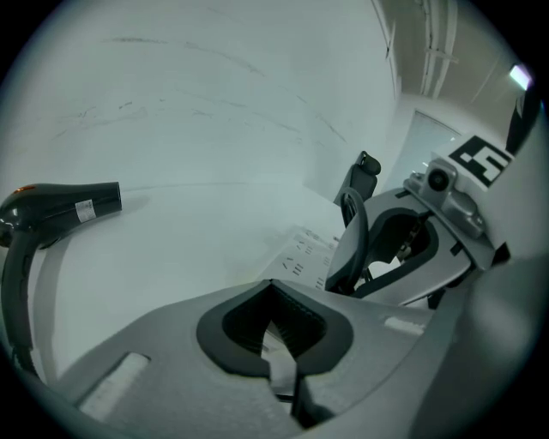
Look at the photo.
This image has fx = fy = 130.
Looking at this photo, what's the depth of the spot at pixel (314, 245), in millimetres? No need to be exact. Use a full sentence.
The camera sees the spot at pixel (314, 245) at a depth of 194 mm.
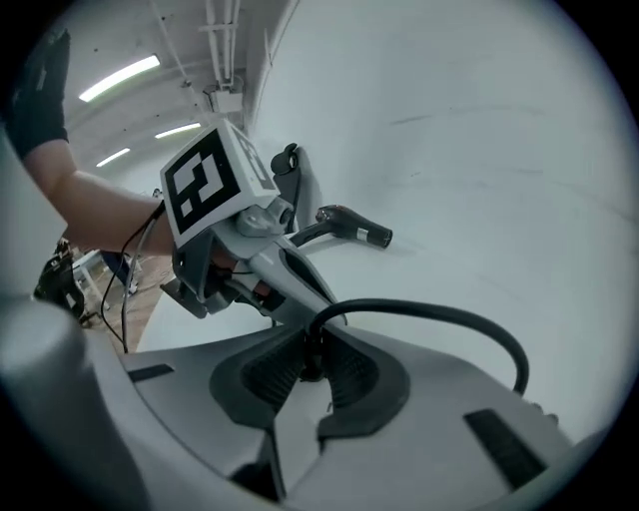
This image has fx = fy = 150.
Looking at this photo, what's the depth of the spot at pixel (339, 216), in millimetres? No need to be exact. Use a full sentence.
The camera sees the spot at pixel (339, 216) at a depth of 405 mm.
